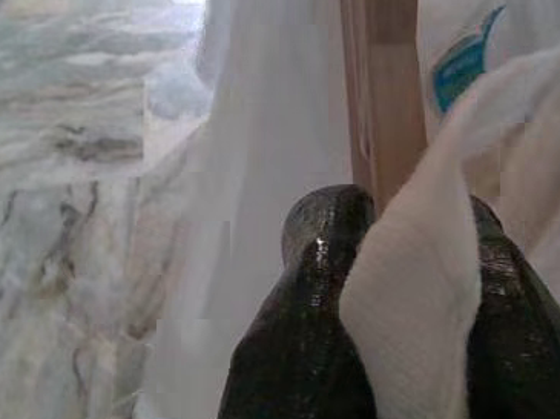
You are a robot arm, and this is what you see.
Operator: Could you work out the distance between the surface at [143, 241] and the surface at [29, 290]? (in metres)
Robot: I'd say 0.185 m.
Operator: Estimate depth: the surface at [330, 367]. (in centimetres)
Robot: Its depth is about 5.6 cm.
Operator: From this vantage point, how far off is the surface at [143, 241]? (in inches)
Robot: Roughly 41.4 in from the viewpoint.
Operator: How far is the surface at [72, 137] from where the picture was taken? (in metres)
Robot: 1.235 m, roughly.
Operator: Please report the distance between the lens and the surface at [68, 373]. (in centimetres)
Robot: That's 90.0 cm.
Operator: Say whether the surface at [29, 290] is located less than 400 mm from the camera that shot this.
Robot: no
